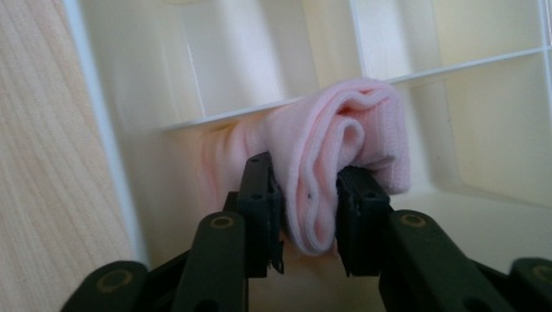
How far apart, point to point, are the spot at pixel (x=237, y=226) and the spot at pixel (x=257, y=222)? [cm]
roughly 0.6 cm

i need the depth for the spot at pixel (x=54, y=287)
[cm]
roughly 13.2 cm

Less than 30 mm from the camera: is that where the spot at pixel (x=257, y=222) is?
no

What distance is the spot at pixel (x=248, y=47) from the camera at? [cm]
roughly 13.1 cm

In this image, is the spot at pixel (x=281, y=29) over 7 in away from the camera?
no

